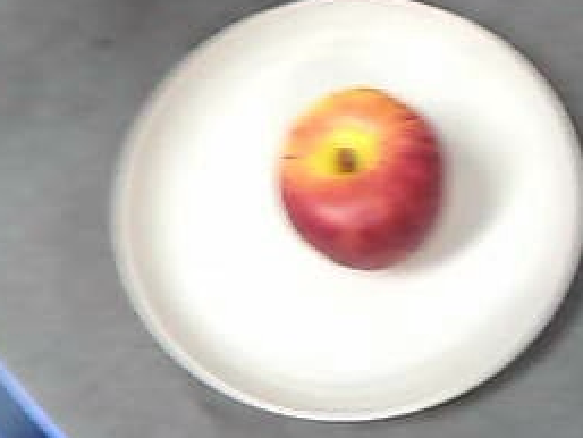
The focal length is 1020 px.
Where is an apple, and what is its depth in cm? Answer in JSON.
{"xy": [361, 169], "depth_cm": 40.8}
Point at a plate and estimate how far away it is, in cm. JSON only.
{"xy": [300, 334], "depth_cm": 45.4}
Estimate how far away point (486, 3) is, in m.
0.484
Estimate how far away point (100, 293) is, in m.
0.486
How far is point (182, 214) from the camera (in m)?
0.480
